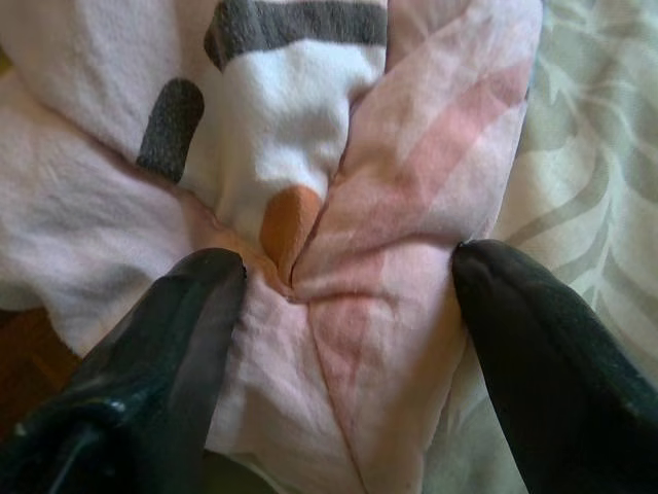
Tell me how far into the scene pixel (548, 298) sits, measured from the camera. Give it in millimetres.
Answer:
72mm
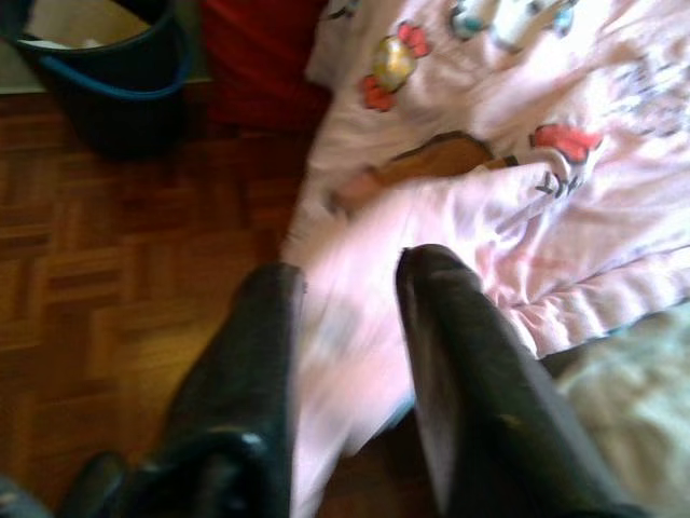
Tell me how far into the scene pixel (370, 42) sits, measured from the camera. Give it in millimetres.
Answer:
526mm
